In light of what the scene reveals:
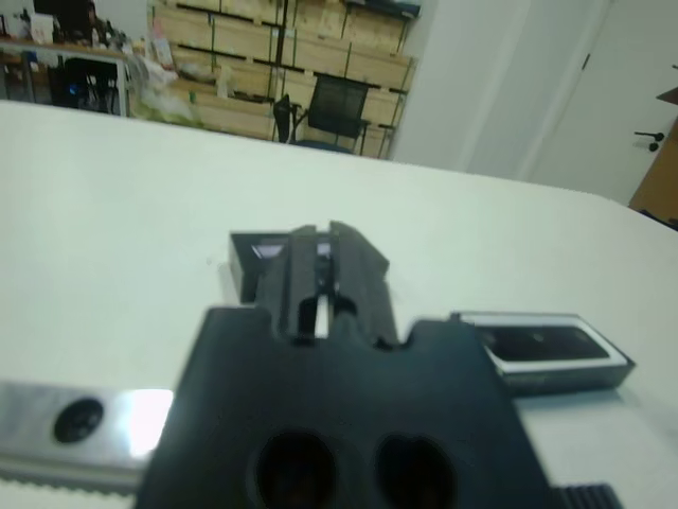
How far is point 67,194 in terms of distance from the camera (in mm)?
287

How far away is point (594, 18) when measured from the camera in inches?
89.17

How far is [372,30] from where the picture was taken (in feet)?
8.346

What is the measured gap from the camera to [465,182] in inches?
25.49

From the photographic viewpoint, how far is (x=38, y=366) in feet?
0.457

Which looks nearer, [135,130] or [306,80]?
[135,130]

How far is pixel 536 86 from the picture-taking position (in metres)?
2.486

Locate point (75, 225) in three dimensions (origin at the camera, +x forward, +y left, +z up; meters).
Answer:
(0.246, 0.193, 0.024)

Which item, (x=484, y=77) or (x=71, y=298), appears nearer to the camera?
(x=71, y=298)

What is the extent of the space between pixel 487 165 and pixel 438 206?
2753mm

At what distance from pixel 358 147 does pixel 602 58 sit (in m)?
1.936

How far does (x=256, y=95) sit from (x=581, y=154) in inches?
104.39

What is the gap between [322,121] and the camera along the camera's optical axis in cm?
239.0

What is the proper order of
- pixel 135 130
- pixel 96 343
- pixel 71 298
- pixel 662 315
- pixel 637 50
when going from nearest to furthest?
pixel 96 343 → pixel 71 298 → pixel 662 315 → pixel 135 130 → pixel 637 50

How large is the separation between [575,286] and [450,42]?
271.5 centimetres

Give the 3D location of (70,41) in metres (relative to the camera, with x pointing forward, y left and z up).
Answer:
(2.393, 1.968, 1.688)

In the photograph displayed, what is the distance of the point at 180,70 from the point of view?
2.557 meters

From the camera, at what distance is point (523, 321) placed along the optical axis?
201 mm

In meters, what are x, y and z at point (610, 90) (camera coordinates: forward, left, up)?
(2.227, -2.133, 1.216)

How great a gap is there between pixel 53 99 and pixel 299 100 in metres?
2.137

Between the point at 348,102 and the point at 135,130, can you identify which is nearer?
the point at 135,130

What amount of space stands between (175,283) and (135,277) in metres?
0.026

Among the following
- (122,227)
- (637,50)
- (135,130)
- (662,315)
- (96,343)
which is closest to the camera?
(96,343)
